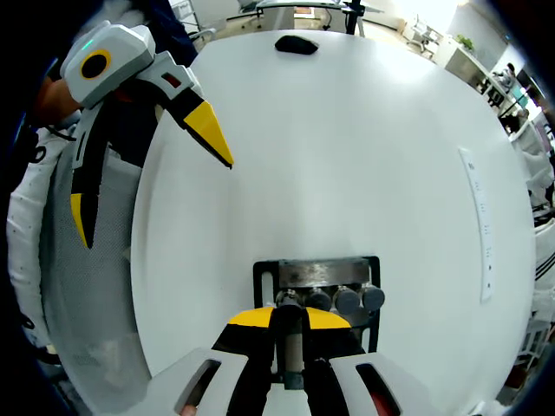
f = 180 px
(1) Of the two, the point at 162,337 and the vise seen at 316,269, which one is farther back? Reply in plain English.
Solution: Looks like the point at 162,337.
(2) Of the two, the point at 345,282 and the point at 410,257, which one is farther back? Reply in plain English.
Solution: Looks like the point at 410,257.
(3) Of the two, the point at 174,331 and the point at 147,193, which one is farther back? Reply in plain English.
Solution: Looks like the point at 147,193.
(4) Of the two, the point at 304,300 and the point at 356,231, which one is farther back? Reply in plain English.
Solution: Looks like the point at 356,231.
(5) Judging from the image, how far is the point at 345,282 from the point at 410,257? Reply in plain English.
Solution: roughly 11.4 centimetres
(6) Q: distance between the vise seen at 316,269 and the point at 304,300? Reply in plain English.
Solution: About 2.7 centimetres apart.
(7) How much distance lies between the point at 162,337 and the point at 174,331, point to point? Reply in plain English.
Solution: roughly 3.0 centimetres
